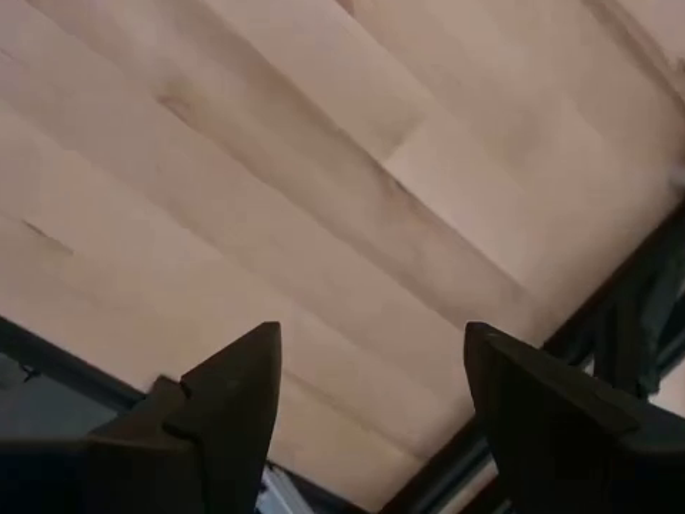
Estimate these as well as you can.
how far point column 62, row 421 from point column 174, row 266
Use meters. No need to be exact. About 0.13 meters apart.
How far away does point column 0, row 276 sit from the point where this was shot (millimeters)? Estimated at 244 millimeters.
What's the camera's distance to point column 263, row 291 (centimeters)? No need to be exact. About 27 centimeters from the camera.
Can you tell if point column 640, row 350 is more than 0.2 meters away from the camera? yes
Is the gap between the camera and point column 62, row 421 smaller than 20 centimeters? no
